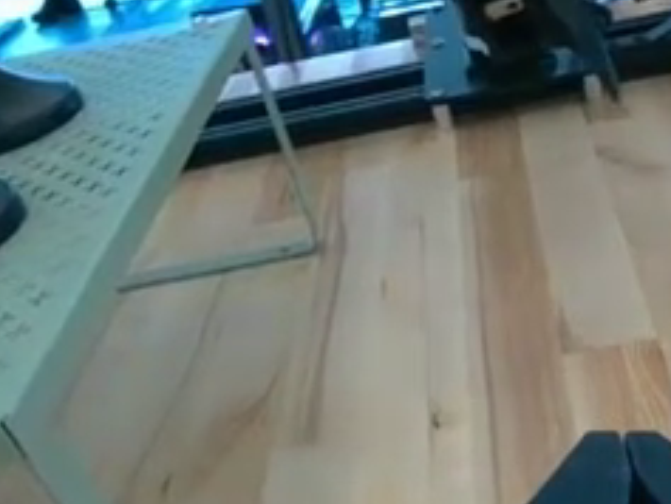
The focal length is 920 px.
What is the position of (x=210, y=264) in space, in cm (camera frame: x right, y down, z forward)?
(-7.1, 0.9, 58.5)

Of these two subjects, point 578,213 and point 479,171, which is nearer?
point 578,213

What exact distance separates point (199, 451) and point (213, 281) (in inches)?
6.06

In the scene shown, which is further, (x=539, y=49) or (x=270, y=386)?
(x=539, y=49)

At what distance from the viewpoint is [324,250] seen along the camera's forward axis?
22.24 inches

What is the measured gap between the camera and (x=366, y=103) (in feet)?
2.307

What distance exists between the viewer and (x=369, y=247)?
0.553m

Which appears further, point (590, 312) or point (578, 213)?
point (578, 213)

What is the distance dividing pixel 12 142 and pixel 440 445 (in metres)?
0.213

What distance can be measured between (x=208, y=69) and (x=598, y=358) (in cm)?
21.8

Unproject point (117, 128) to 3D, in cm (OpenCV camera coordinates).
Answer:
(-8.3, -4.8, 39.9)

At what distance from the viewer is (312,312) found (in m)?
0.509

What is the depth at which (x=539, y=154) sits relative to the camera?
23.45 inches

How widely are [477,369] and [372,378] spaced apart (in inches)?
2.02

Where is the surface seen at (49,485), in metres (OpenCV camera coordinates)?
(-0.070, 0.059, 0.248)

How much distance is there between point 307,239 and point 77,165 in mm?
224

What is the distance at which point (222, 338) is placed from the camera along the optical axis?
51.2 centimetres

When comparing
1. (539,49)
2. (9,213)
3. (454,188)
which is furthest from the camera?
(539,49)

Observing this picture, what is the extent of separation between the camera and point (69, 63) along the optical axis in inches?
19.75

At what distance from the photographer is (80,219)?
0.331 meters

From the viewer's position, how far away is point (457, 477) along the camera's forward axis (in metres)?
0.369

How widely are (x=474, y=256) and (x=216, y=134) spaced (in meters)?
0.285

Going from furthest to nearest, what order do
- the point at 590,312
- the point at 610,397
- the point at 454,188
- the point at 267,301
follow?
the point at 454,188 > the point at 267,301 > the point at 590,312 > the point at 610,397
